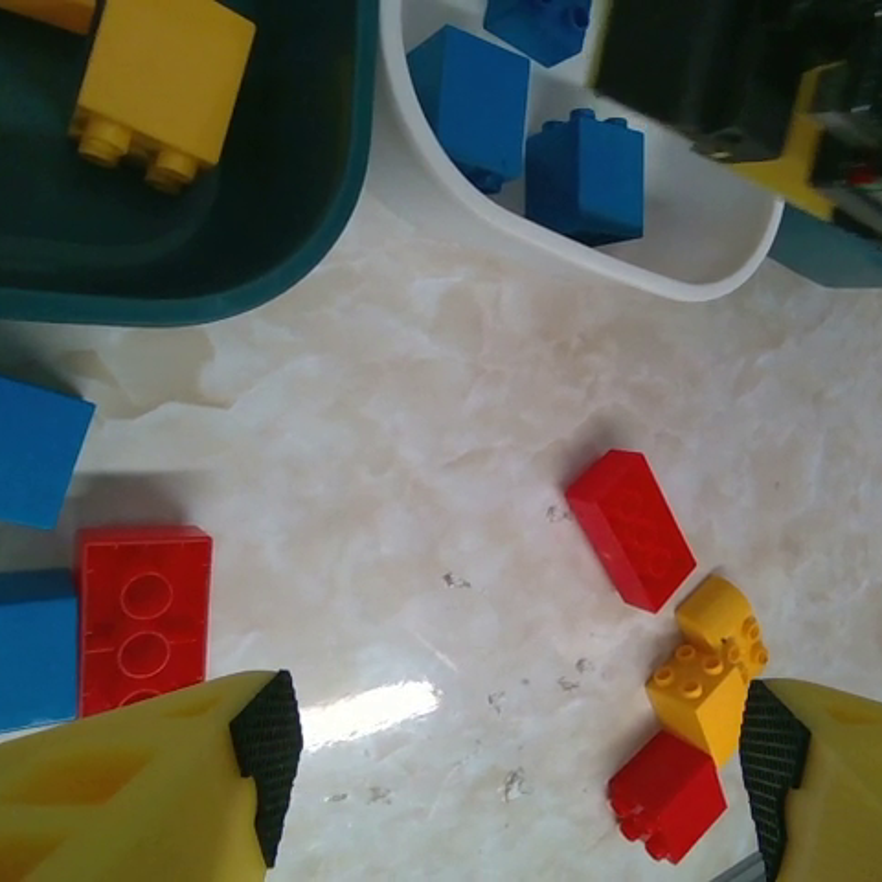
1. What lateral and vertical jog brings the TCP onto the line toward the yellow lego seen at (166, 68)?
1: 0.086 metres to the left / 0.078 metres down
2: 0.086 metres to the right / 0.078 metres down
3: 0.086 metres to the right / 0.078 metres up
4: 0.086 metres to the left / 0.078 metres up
4
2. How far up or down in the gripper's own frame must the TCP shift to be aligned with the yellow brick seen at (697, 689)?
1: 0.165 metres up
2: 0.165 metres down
2
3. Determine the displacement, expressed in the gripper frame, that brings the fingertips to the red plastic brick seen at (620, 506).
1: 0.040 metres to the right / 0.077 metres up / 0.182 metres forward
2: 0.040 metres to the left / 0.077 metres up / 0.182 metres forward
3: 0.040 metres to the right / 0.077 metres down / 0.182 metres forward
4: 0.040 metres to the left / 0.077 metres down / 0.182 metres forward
3
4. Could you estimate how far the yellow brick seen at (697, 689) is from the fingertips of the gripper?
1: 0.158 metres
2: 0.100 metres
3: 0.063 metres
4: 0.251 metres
4
